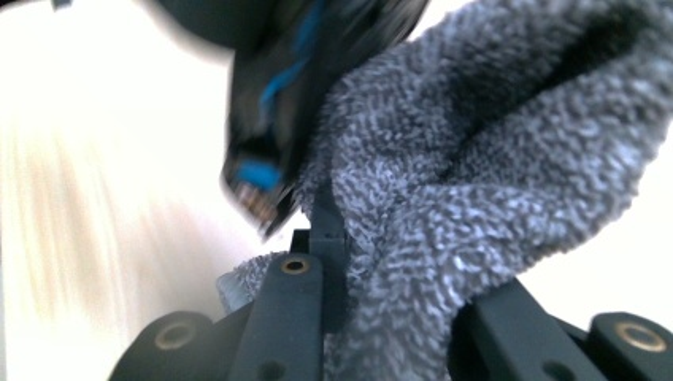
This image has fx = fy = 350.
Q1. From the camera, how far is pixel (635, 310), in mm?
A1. 181 millimetres

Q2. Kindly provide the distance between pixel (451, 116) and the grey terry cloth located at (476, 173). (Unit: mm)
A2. 14 millimetres

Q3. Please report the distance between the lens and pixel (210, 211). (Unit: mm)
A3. 221 millimetres

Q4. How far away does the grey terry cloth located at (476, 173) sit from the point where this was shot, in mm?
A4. 76 millimetres

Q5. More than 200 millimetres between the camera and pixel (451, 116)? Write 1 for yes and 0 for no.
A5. 0

